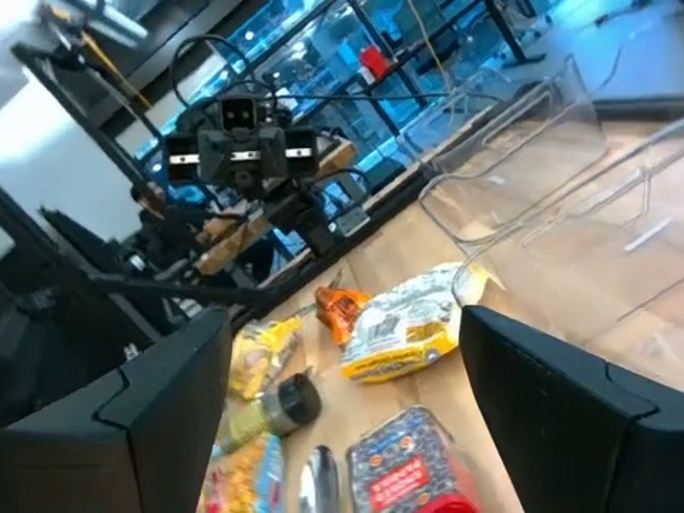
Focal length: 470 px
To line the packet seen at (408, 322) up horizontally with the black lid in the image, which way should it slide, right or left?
Left
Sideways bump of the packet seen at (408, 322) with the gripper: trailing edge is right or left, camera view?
Left
